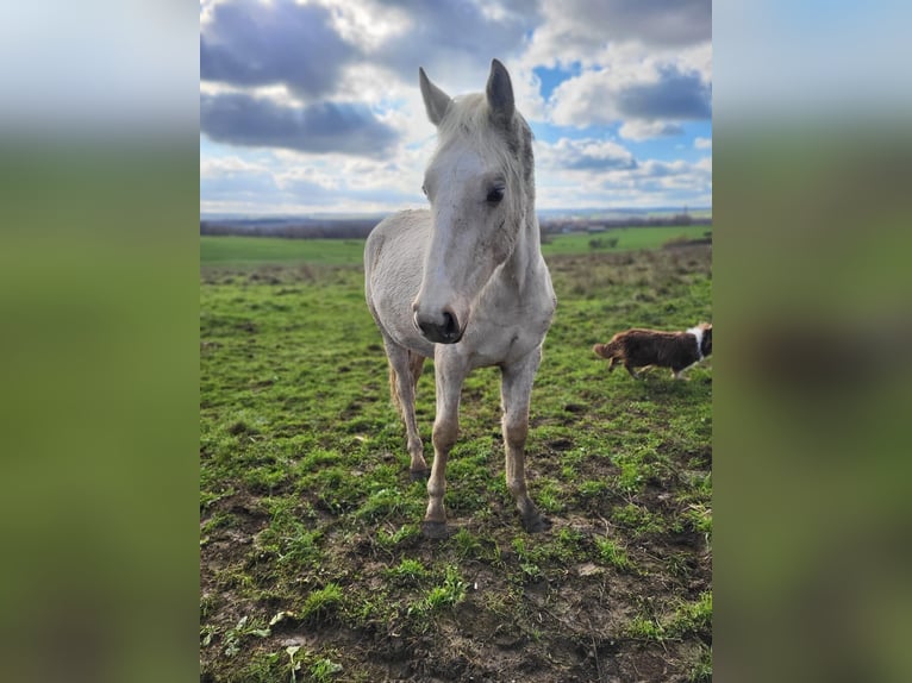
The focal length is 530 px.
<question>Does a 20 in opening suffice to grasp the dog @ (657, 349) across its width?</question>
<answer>yes</answer>
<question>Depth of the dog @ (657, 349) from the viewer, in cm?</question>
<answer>It's 380.3 cm away.</answer>
